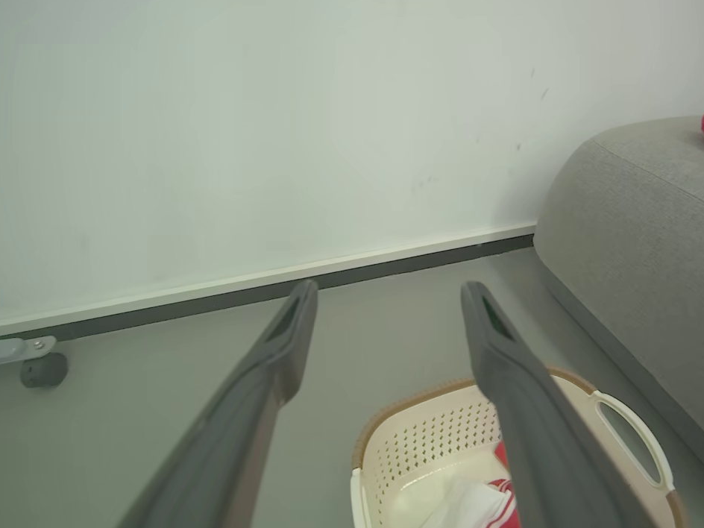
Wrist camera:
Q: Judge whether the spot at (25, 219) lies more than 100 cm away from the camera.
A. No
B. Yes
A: A.
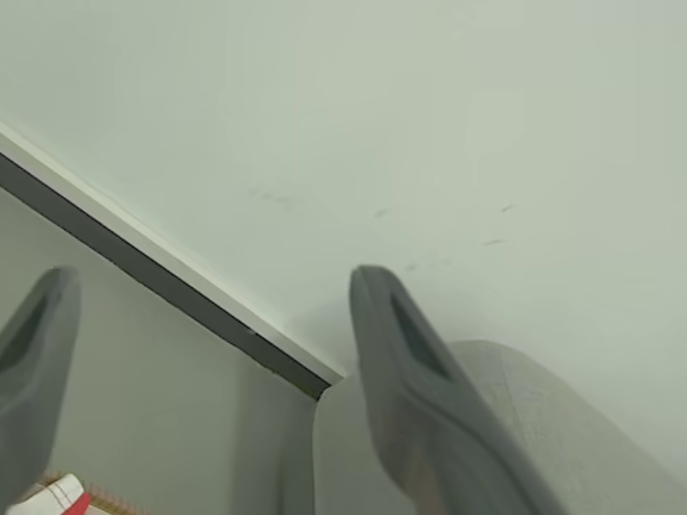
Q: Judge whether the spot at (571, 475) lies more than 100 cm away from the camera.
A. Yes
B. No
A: B.
